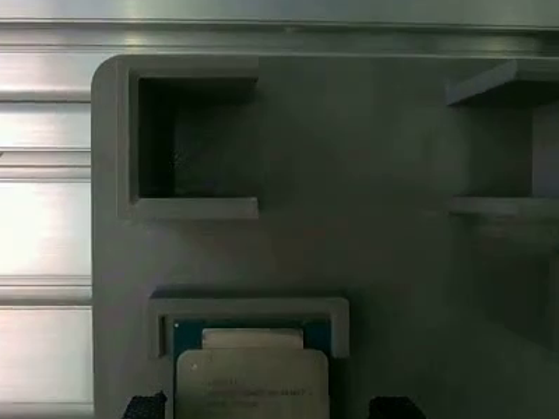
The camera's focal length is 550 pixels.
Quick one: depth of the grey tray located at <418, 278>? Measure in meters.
0.174 metres
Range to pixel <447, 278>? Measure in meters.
0.175 metres
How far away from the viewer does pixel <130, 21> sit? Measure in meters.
0.167 metres
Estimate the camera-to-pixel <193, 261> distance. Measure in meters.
0.166 metres
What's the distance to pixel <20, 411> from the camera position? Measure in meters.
0.169 metres
